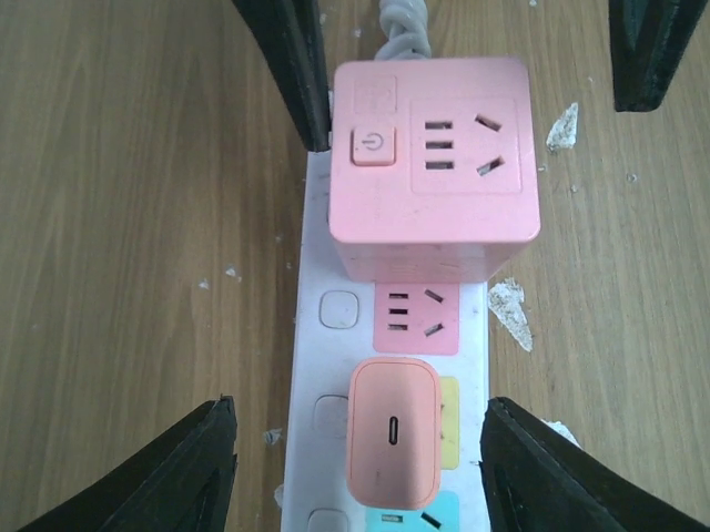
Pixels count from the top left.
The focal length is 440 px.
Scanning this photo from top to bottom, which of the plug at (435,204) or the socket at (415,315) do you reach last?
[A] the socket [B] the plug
[A]
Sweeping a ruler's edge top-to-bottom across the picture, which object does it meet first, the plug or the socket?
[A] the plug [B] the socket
[A]
